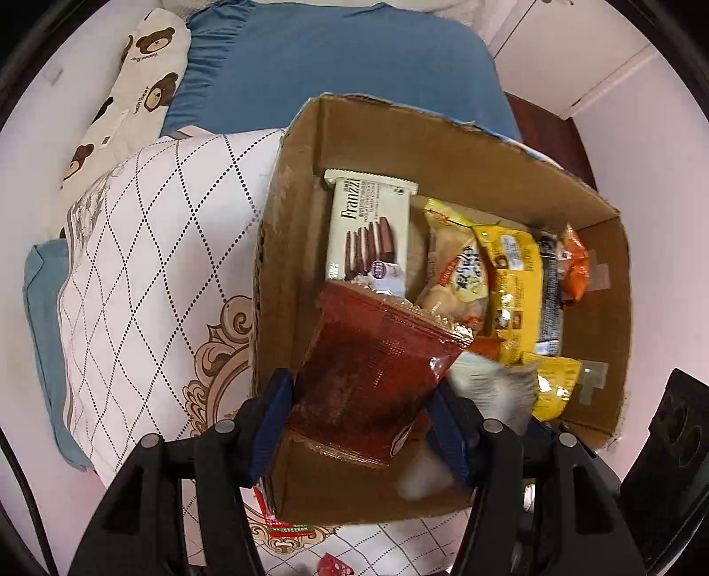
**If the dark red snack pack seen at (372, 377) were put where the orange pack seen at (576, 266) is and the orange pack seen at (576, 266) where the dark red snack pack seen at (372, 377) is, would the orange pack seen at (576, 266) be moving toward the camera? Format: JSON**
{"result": "yes"}

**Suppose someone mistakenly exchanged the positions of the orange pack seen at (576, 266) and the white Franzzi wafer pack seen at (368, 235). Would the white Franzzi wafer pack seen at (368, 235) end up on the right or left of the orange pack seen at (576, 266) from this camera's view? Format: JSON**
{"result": "right"}

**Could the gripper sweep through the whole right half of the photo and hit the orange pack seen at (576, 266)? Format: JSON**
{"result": "yes"}

